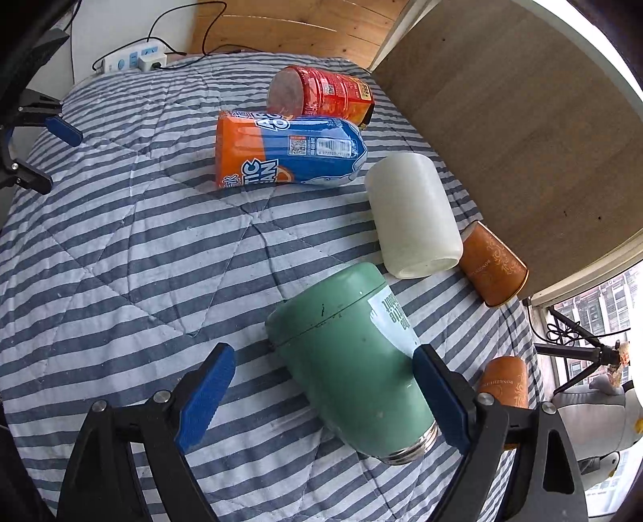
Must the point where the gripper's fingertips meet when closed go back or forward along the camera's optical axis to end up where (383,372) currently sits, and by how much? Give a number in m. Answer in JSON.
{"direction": "back", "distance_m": 0.020}

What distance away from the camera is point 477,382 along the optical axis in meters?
0.213

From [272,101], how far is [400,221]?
0.193 m

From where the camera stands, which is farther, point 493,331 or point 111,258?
point 493,331

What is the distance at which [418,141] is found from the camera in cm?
34.2

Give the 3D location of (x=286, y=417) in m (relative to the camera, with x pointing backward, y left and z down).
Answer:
(-0.144, 0.024, 0.092)

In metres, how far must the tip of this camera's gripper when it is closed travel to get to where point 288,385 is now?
0.048

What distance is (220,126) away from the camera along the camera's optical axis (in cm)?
14.0

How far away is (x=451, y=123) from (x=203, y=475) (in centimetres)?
53.8

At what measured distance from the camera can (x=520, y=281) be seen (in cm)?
20.5

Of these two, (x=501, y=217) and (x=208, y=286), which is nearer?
(x=208, y=286)

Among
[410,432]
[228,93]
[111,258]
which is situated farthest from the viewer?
[228,93]

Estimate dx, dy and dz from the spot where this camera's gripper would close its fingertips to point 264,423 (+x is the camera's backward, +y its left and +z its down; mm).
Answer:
(-8, 39, 57)

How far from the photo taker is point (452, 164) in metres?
0.348

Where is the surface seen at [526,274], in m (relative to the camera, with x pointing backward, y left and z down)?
(-0.206, -0.225, -0.005)

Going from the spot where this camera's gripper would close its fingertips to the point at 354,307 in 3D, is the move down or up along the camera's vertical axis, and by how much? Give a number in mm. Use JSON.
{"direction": "up", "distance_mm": 23}

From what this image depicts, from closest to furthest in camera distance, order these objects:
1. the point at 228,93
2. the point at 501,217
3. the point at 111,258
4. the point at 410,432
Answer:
the point at 410,432, the point at 111,258, the point at 228,93, the point at 501,217

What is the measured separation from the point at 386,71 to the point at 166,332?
0.591 metres

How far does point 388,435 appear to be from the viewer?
0.106 meters

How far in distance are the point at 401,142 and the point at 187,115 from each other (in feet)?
0.976

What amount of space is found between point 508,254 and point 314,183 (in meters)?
0.216

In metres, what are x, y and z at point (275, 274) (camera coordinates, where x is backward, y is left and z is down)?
(-0.180, 0.035, -0.003)

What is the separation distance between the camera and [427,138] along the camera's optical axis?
368 millimetres

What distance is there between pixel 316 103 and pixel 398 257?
0.161m

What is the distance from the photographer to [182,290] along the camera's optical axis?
150mm

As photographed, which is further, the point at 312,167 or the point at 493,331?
the point at 493,331

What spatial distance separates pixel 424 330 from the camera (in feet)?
0.687
